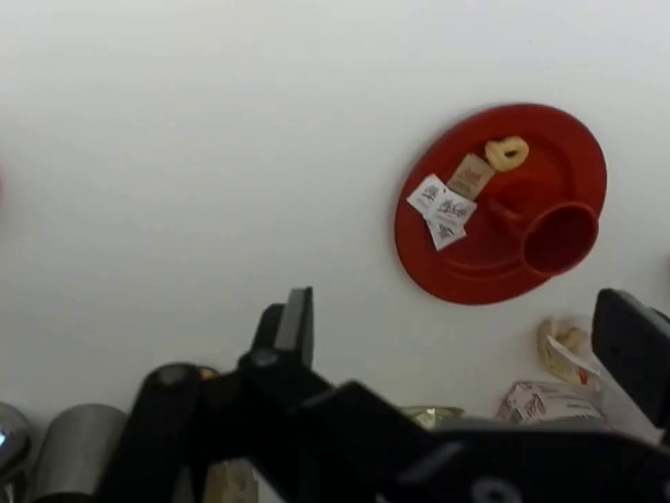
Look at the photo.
I need the actual distance from the spot at pixel column 662, row 187 to the point at column 560, row 240, not the on-screen one. Approximately 166 mm.
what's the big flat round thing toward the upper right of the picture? a red plate
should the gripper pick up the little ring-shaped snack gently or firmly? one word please gently
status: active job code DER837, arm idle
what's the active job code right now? it's DER837
Where along the depth axis is the spot at pixel column 147, row 84, counting from the camera? About 483 mm.
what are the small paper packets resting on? the red plate
For this image, determine the depth of the point at column 560, row 240. Its depth is about 593 mm.
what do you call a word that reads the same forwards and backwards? a palindrome
Estimate depth: the spot at pixel column 192, row 36. Depth: 468 mm.
